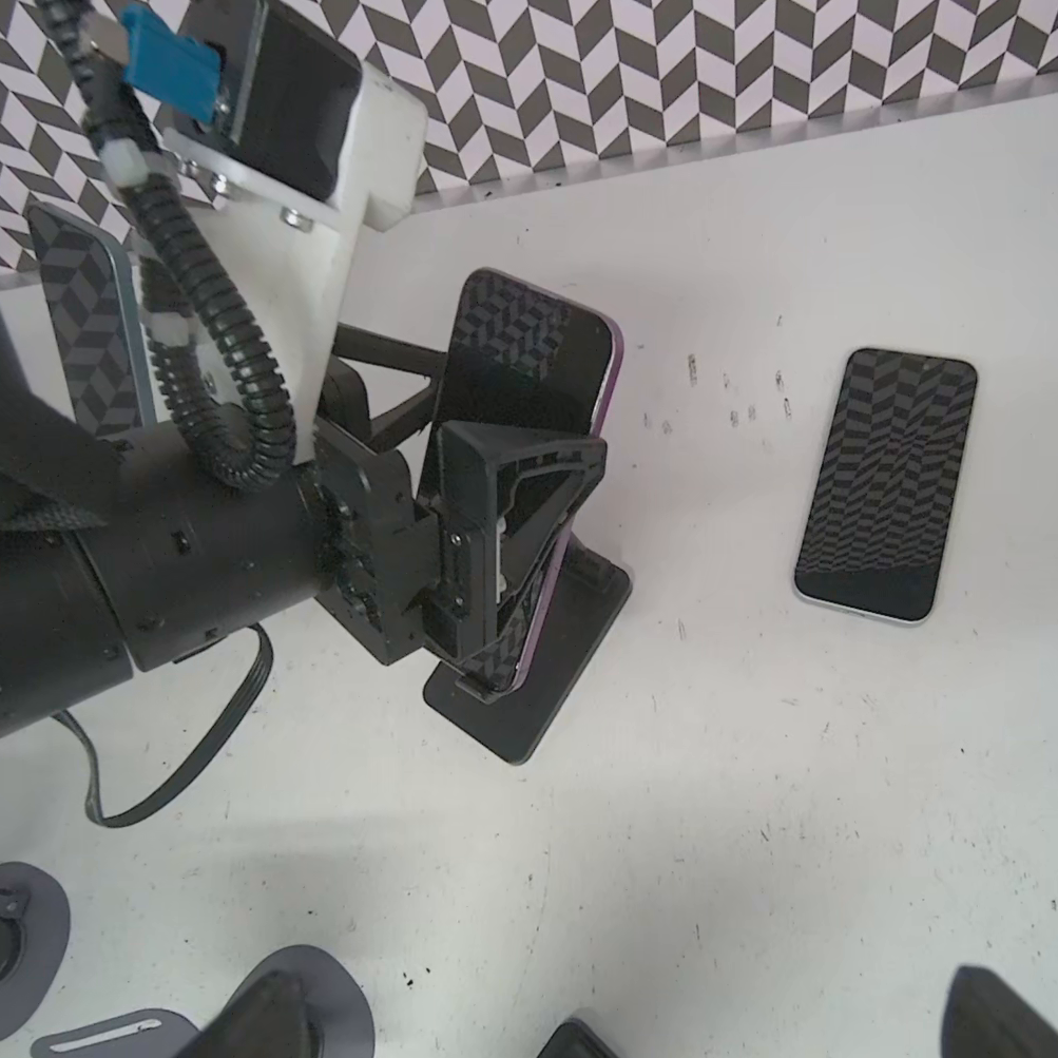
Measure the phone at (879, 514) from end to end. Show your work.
Physical size ≈ 15.2 cm
Endpoints: (858, 611), (915, 354)
Size in the image = √((915 - 858)² + (611 - 354)²) = 263 px
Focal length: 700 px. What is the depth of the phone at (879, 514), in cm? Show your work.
Distance = focal length × physical size / size in the image = 700 × 15.2 / 263 = 40.5 cm
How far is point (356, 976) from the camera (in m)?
0.353
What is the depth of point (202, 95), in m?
0.157
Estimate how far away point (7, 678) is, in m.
0.155
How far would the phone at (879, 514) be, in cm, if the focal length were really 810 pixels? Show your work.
Distance = focal length × physical size / size in the image = 810 × 15.2 / 263 = 46.8 cm
